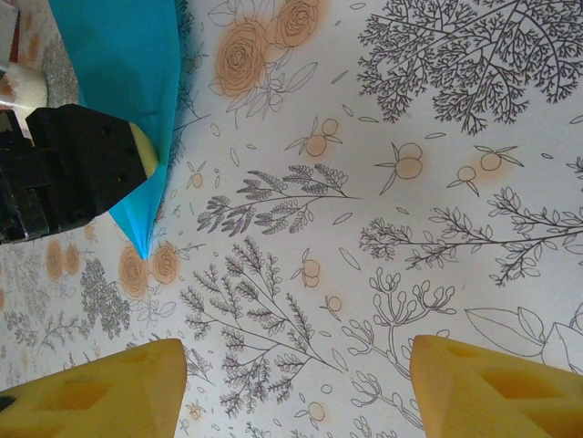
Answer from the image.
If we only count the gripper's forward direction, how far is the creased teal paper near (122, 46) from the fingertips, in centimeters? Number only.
19.6
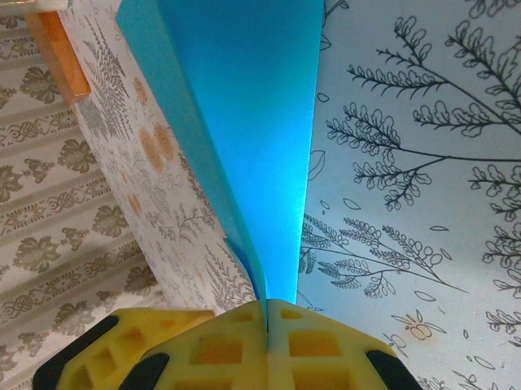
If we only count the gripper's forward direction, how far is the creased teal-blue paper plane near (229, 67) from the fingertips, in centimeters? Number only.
2.7
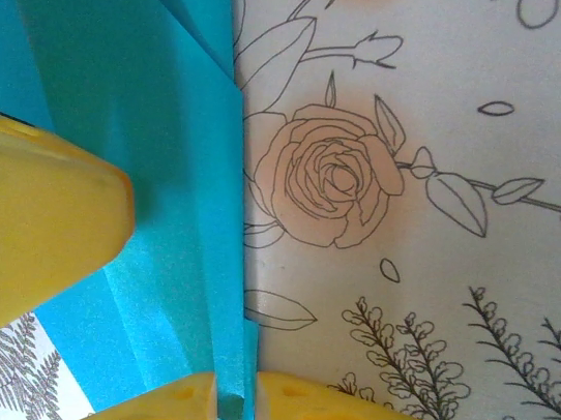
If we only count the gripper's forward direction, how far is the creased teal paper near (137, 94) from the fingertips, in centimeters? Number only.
2.6
